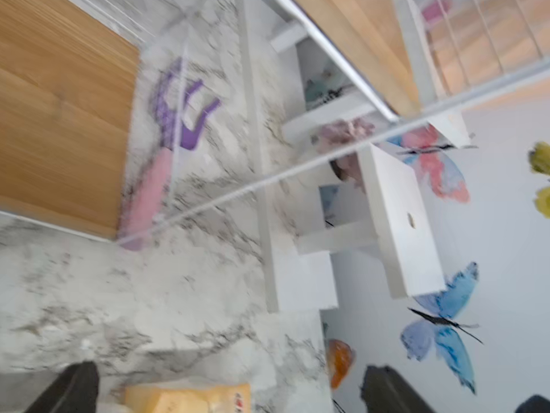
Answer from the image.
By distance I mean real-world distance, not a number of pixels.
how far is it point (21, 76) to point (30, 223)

Close to 0.105 m.

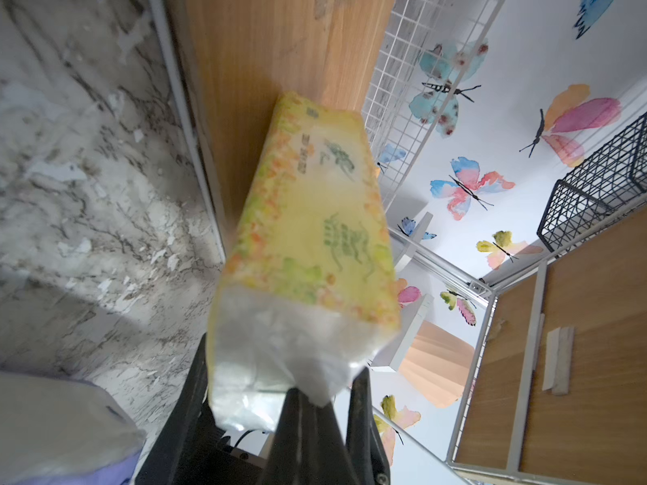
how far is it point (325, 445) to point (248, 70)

Close to 0.126 m.

